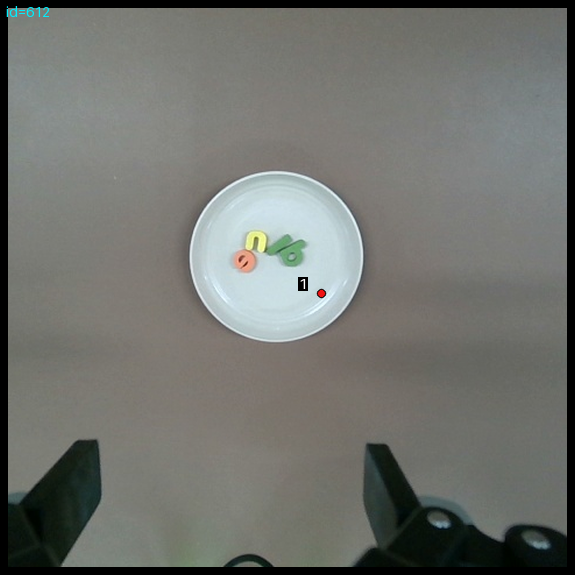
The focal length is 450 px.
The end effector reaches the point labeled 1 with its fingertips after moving 0.082 m to the right, 0.010 m up and 0.383 m forward.
